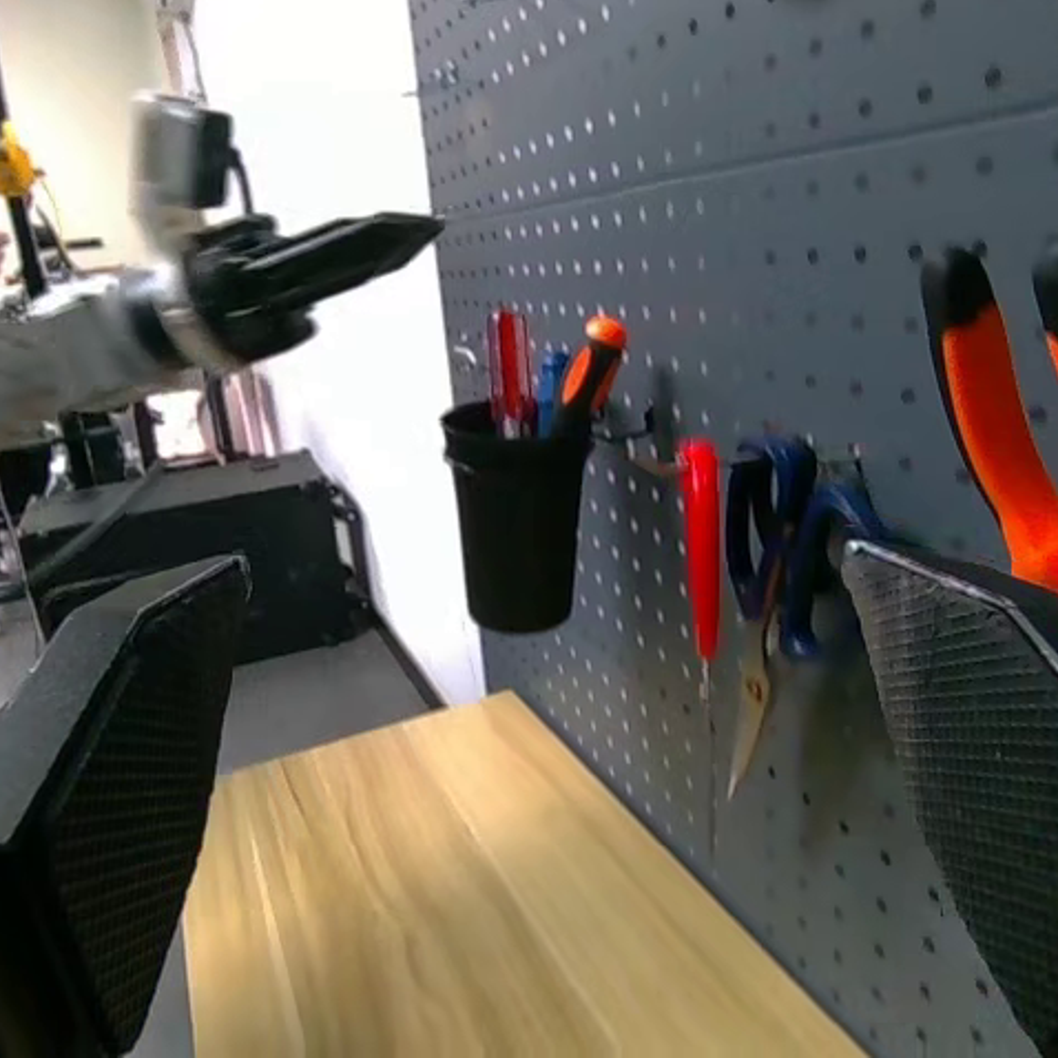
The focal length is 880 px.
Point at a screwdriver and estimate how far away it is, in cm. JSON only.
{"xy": [592, 372], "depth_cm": 42.1}
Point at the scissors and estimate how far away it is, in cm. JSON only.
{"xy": [782, 494], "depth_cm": 31.5}
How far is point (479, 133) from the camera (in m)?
0.577
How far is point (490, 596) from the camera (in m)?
0.475
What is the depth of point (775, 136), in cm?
32.6
